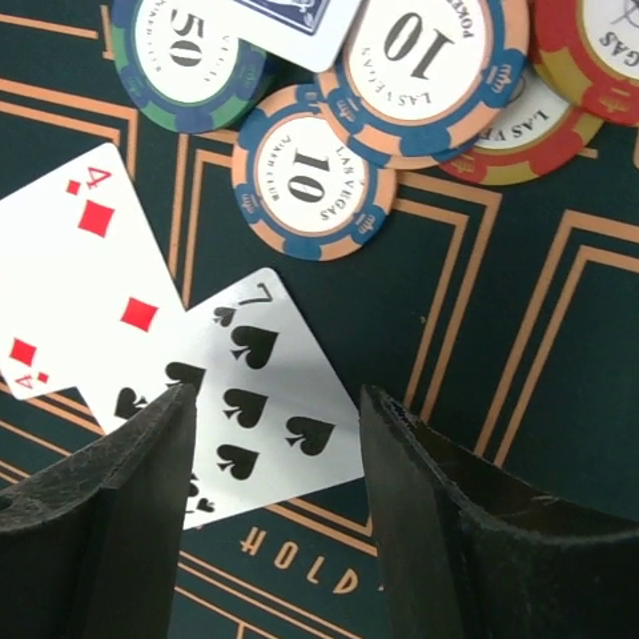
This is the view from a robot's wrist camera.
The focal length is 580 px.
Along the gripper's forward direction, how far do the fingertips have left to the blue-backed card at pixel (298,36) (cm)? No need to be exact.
Close to 4 cm.

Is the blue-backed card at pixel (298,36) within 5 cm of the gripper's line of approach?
No.

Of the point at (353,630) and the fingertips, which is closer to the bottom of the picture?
The point at (353,630) is closer to the bottom edge than the fingertips.

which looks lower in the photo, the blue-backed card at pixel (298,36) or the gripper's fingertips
The gripper's fingertips are lower in the photo.

